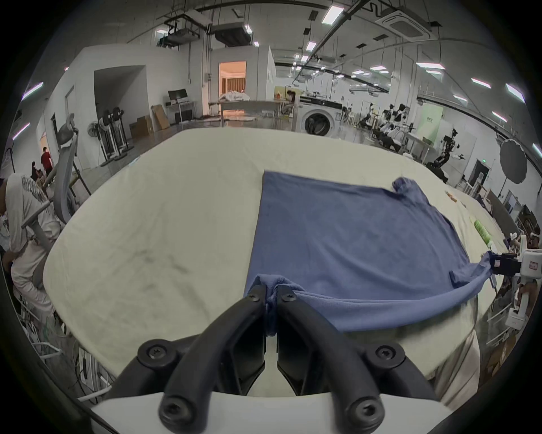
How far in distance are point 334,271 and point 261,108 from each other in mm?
2110

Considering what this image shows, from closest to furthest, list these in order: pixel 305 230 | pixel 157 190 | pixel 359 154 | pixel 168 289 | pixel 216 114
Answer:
pixel 168 289
pixel 305 230
pixel 157 190
pixel 359 154
pixel 216 114

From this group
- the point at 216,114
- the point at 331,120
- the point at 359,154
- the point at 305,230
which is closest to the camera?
the point at 305,230

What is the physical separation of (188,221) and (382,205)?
0.483 m

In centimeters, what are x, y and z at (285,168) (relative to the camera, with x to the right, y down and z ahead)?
(4.5, -15.2, 48.3)

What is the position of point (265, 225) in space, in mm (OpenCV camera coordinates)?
(-12, 14, 296)

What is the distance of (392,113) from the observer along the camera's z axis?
3.610m

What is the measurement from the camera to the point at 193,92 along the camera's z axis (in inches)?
172.14

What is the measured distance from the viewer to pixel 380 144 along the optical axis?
3928mm

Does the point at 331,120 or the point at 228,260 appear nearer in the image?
the point at 228,260

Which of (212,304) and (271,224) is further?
(271,224)

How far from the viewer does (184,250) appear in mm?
237

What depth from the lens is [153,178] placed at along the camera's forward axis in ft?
1.306

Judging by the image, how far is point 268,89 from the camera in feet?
17.218

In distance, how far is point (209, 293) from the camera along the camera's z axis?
0.194 m

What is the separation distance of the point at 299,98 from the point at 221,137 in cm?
152.7

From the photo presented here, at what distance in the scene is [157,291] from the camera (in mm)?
178

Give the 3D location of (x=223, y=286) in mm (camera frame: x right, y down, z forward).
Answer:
(-67, 96, 205)

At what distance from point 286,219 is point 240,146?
1.514 feet

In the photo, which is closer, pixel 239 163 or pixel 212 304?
pixel 212 304

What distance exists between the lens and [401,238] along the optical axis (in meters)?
0.297

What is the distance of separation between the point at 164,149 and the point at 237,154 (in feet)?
1.302

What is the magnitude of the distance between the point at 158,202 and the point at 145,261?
6.40 inches
